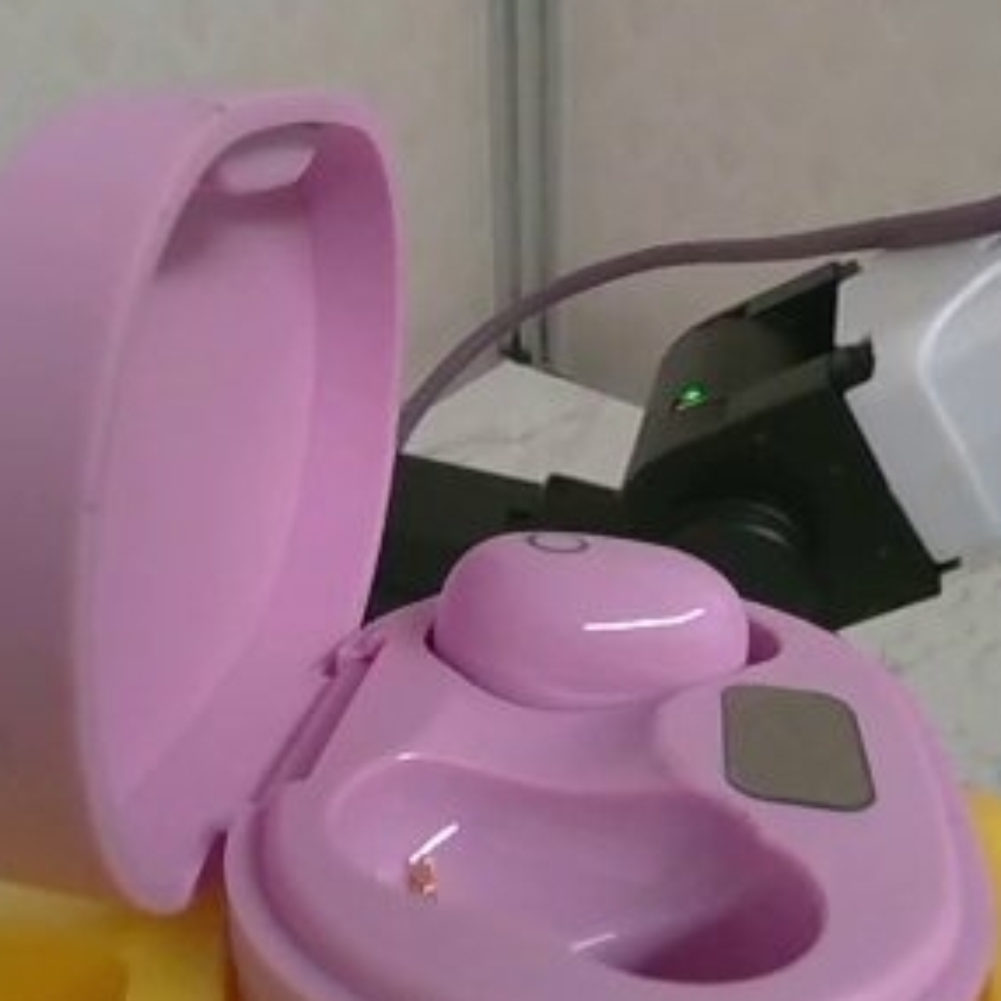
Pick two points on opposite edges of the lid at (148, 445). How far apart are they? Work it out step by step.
Real size: about 3.5 cm
Opposite edges: (80, 890), (203, 95)
Apparent size = sqrt((203 - 80)^2 + (890 - 95)^2) = 804 px
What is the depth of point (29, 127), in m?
0.614
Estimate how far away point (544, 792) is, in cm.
7.4
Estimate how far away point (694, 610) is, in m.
0.089
